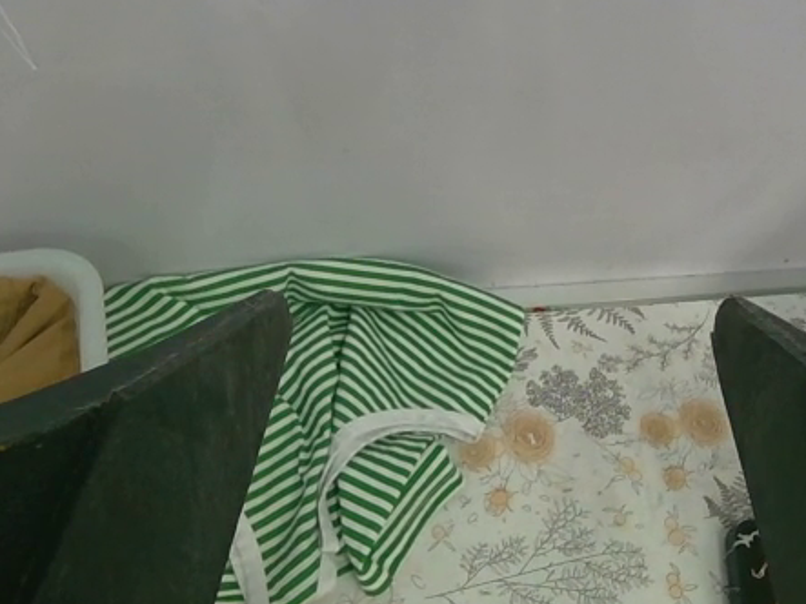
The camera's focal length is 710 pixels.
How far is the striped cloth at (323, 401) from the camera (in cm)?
49.4
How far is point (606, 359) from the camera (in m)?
0.594
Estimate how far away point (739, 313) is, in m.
0.136
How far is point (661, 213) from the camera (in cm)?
59.1
